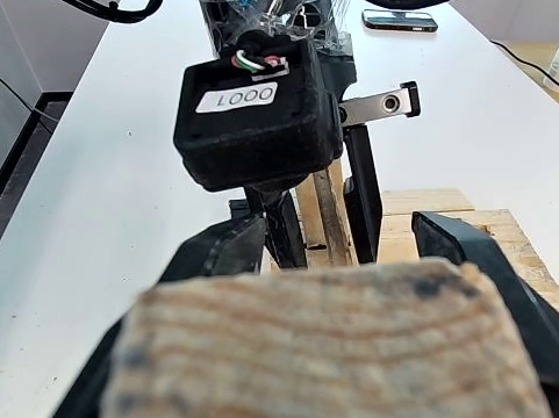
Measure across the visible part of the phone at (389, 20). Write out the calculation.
True span ≈ 14.6 cm
Edge pixels: (362, 19), (436, 22)
Span in the image = √((436 − 362)² + (22 − 19)²) = 74 px
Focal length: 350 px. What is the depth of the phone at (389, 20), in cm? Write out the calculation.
Distance from the camera = focal length × true span / span in the image = 350 × 14.6 / 74 = 69.1 cm
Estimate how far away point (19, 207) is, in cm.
32.6
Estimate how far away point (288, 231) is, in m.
0.164
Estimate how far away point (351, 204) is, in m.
0.168
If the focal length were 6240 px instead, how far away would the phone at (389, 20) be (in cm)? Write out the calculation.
Distance from the camera = focal length × true span / span in the image = 6240 × 14.6 / 74 = 1231.1 cm
